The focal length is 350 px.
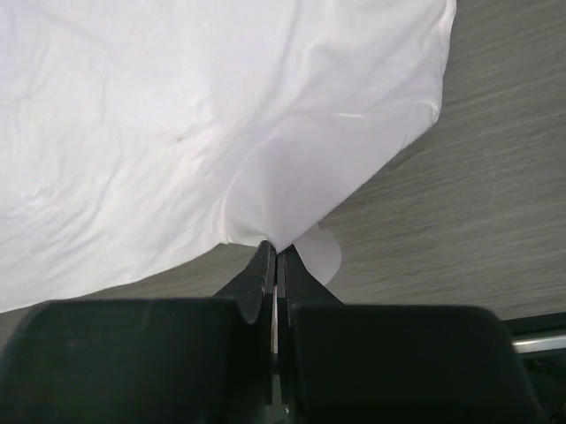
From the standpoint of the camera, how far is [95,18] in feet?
1.239

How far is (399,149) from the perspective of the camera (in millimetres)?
294

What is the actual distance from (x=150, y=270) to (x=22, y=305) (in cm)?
19.4

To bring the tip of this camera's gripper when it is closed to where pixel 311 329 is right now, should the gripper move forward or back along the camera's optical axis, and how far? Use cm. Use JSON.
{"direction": "back", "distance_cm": 11.4}

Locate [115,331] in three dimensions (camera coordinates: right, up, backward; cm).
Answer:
(-1.6, -1.1, -3.3)

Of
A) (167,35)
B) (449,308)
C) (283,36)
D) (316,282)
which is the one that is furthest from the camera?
(167,35)

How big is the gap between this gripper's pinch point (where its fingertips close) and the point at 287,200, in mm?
166

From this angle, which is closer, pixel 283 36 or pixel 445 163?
pixel 445 163

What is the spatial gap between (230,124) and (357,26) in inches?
5.70

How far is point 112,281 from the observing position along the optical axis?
15.08 inches

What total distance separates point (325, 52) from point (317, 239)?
16.9 centimetres

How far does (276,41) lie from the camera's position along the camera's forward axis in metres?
0.322

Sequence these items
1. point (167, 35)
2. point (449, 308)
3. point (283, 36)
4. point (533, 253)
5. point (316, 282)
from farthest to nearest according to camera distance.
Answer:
point (167, 35) > point (283, 36) > point (533, 253) > point (316, 282) > point (449, 308)

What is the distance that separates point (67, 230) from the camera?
0.398 meters

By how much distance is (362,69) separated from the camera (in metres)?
0.303

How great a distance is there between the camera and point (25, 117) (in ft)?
1.342

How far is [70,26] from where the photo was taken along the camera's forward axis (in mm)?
387

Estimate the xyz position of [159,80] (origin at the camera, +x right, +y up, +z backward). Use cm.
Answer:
(-13.0, 13.6, -35.8)

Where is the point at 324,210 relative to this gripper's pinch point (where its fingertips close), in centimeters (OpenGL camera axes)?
(3.8, 1.9, -15.8)

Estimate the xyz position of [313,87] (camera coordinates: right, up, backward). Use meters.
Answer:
(0.027, 0.113, -0.315)

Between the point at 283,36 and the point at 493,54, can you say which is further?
the point at 283,36

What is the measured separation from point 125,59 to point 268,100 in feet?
0.562

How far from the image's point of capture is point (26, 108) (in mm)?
408

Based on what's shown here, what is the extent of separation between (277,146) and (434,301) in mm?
195

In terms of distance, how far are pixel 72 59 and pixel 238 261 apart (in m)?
0.299

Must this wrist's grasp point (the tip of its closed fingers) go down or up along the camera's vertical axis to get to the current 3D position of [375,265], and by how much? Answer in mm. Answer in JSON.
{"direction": "down", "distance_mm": 30}
